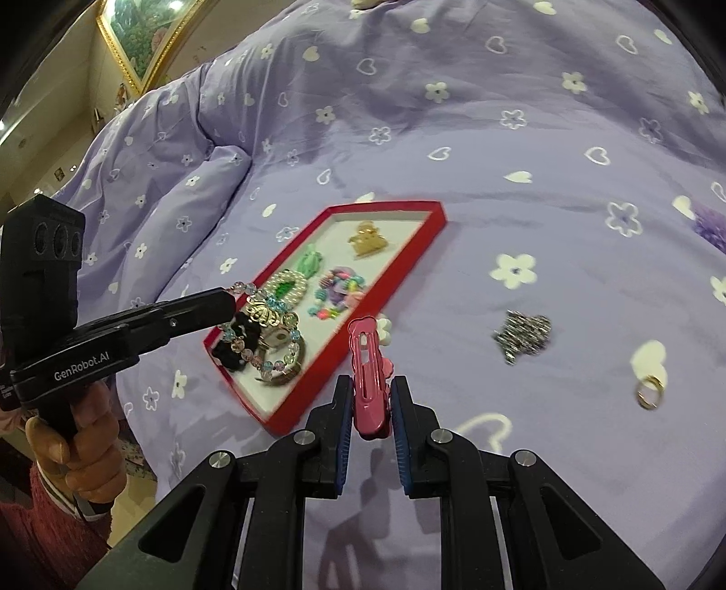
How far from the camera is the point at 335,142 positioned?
496 mm

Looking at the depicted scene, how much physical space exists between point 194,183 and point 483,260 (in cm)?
76.8

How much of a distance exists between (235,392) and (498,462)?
239mm

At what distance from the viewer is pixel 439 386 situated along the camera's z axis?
191 millimetres

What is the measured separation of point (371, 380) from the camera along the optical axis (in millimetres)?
122

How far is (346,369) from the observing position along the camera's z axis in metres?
0.231

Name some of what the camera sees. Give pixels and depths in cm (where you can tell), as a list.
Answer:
- red tray (399, 268): 26.6 cm
- pink hair clip (369, 372): 12.4 cm
- silver chain (522, 336)
- purple bedspread (499, 136): 33.3 cm
- gold ring (650, 394)

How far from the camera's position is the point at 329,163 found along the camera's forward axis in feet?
1.663

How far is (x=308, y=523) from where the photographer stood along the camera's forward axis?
14.3cm

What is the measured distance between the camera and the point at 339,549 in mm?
127

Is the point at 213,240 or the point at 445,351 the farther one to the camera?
the point at 213,240

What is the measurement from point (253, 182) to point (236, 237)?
227 mm

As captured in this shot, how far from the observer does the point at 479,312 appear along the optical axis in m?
0.217

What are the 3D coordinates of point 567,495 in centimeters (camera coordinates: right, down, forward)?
(5.2, 4.8, 4.7)

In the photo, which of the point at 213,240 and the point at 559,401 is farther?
the point at 213,240

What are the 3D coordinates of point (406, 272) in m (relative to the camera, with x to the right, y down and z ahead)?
(0.037, -0.039, 0.275)

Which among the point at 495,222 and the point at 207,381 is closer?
the point at 495,222

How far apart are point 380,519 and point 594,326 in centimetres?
20.2
